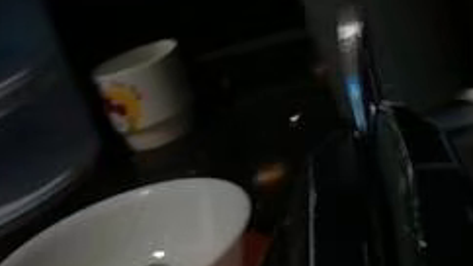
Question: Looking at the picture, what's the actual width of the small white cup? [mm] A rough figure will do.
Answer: 80

